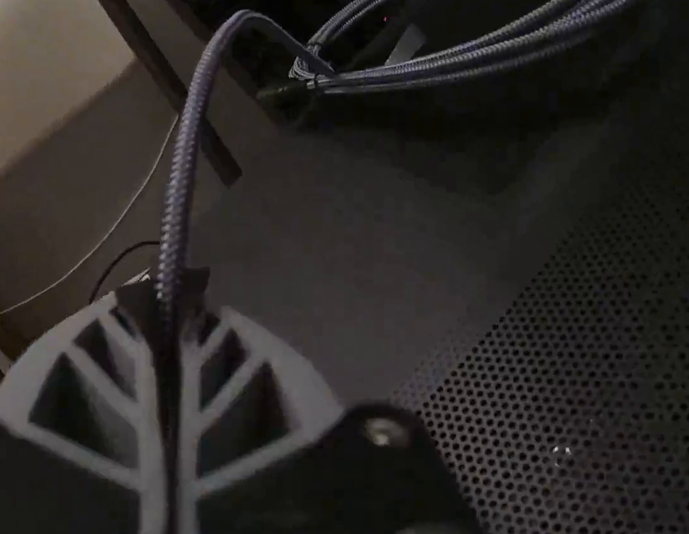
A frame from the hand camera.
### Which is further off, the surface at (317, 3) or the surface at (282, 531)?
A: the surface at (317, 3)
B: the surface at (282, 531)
A: the surface at (317, 3)

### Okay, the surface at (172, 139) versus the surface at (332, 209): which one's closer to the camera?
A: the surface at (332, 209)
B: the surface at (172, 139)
A: the surface at (332, 209)

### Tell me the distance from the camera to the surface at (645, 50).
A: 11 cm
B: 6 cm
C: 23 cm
C: 23 cm

